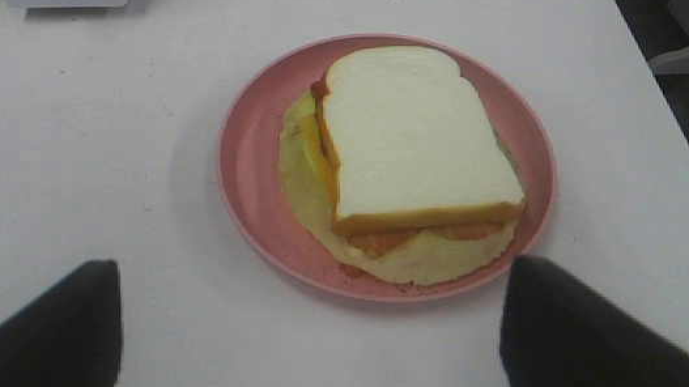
The gripper's remaining advance to be level with the round pink plate seen at (250, 175) is 28.4 cm.
The gripper's remaining advance to be level with the sandwich seen at (411, 141) is 25.6 cm.
From the hand's current position, the round pink plate seen at (250, 175) is to the left.
